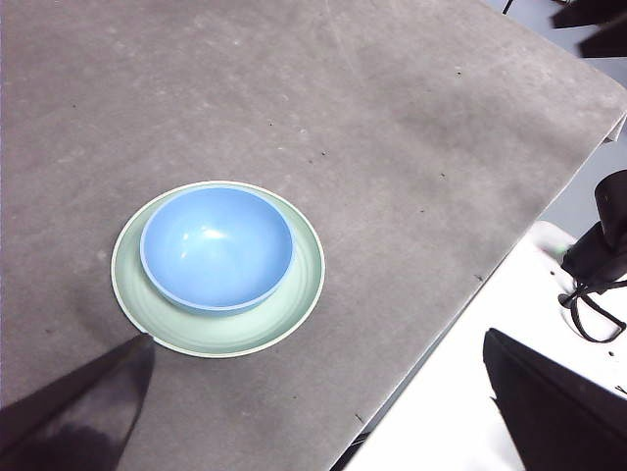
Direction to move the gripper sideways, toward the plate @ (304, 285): left.
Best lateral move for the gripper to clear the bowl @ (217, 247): right.
